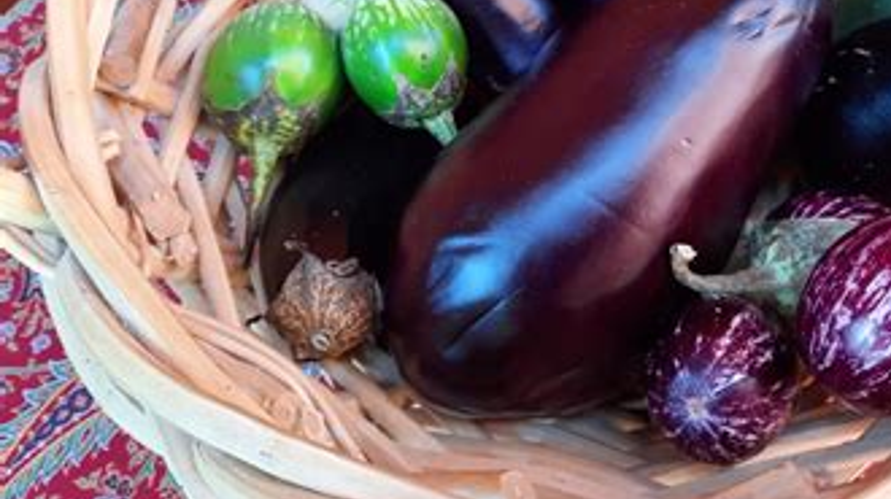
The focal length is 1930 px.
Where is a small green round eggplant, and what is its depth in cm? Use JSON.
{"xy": [271, 82], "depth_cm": 67.2}
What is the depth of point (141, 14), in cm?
70.3
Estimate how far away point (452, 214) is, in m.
0.634
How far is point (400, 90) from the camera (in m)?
0.678
